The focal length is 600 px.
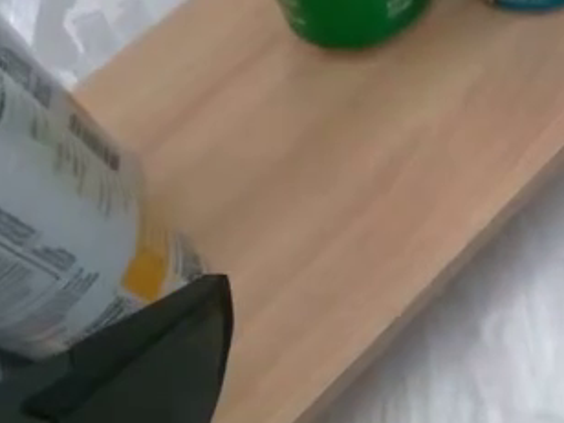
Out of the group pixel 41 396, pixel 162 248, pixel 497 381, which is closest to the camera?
pixel 41 396

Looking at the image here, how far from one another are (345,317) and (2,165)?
0.347 feet

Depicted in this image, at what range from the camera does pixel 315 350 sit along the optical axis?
18.6 centimetres

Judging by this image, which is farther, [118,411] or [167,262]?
[167,262]

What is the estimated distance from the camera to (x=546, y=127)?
194 millimetres

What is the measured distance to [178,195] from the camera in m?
0.239

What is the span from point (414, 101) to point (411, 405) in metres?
0.113

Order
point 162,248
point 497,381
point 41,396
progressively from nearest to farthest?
point 41,396 < point 162,248 < point 497,381

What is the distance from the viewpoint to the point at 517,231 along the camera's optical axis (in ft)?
0.745

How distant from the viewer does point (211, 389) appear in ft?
0.323

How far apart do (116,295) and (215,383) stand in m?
0.073

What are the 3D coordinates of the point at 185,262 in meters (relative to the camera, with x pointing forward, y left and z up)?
(0.194, 0.030, -0.016)

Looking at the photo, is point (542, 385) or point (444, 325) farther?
point (444, 325)

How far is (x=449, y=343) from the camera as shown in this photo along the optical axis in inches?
8.50

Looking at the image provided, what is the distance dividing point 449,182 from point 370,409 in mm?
88

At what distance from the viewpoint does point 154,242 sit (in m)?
0.179

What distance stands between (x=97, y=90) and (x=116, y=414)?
0.241m

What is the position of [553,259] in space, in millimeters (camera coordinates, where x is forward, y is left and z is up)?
(216, -106, -19)

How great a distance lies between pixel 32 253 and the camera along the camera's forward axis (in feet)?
0.458

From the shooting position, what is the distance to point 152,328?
8.3 cm

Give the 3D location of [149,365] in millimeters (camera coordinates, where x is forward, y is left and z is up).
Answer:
(77, 16, -19)

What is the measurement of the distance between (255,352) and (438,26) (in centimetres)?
14.7

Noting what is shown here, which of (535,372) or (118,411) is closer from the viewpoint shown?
(118,411)
